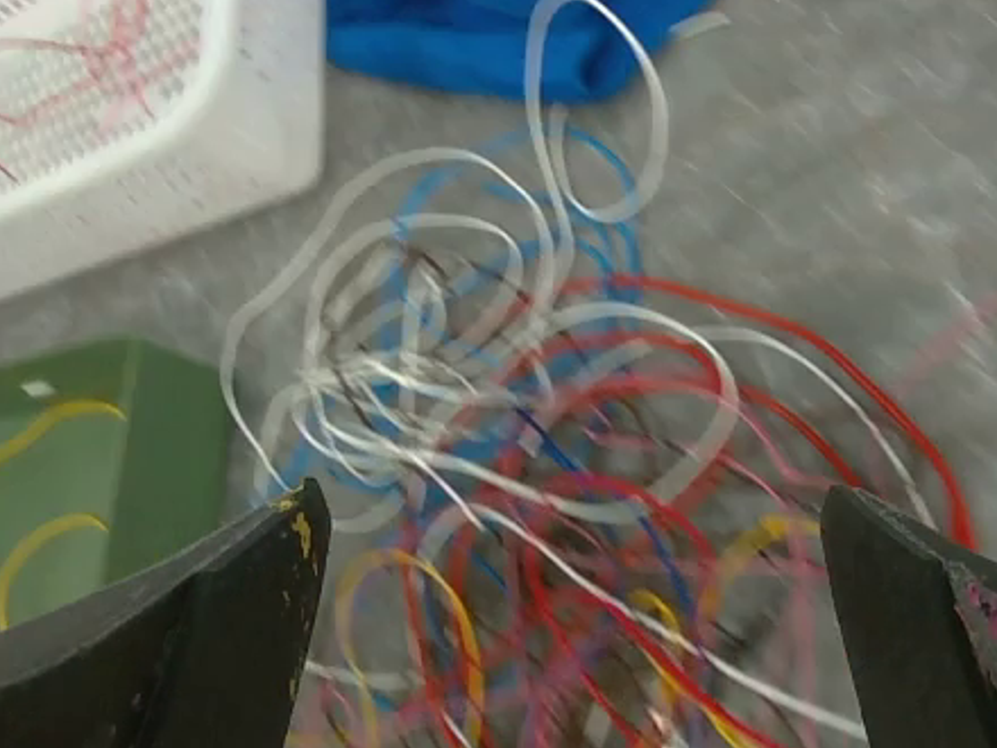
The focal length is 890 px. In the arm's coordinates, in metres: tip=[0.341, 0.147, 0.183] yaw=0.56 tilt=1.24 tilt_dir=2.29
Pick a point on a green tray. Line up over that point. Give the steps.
Green tray: at (143, 474)
Where the gripper would land: (783, 600)
Gap right in the picture ~ -0.245 m
Gap up in the picture ~ 0.056 m
Picture right, in the arm's axes = (cos(yaw), sin(yaw)) = (cos(0.56), sin(0.56)) = (0.847, 0.531)
Picture up, in the arm's axes = (-sin(yaw), cos(yaw)) = (-0.531, 0.847)
Move = gap right * picture right + gap up * picture up = -0.245 * (0.847, 0.531) + 0.056 * (-0.531, 0.847) = (-0.237, -0.083) m
Target = tip + move = (0.341, 0.147) + (-0.237, -0.083) = (0.104, 0.064) m
Distance to move = sqrt((-0.237)**2 + (-0.083)**2) = 0.251 m
Lined up before moving (within 0.02 m)? 0.251 >= 0.02, so no
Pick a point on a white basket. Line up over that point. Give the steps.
White basket: at (139, 159)
Where the gripper would land: (783, 600)
Gap right in the picture ~ -0.203 m
Gap up in the picture ~ 0.158 m
Picture right, in the arm's axes = (cos(yaw), sin(yaw)) = (cos(0.56), sin(0.56)) = (0.847, 0.531)
Picture up, in the arm's axes = (-sin(yaw), cos(yaw)) = (-0.531, 0.847)
Move = gap right * picture right + gap up * picture up = -0.203 * (0.847, 0.531) + 0.158 * (-0.531, 0.847) = (-0.256, 0.026) m
Target = tip + move = (0.341, 0.147) + (-0.256, 0.026) = (0.085, 0.173) m
Distance to move = sqrt((-0.256)**2 + 0.026**2) = 0.257 m
Lined up before moving (within 0.02 m)? 0.257 >= 0.02, so no
